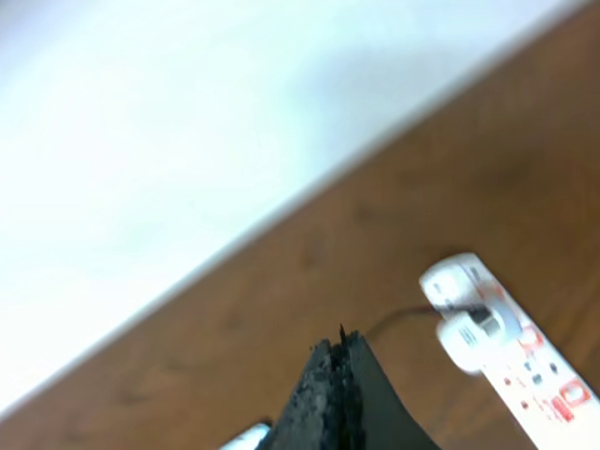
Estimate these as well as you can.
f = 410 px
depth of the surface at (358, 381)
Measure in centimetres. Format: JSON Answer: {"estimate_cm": 7.4}
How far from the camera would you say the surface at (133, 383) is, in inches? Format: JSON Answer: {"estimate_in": 24.6}
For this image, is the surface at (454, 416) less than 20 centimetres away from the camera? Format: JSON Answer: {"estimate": false}
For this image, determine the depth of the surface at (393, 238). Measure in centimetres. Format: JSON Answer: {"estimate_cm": 52.5}
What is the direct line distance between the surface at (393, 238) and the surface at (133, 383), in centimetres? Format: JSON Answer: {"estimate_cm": 44.5}
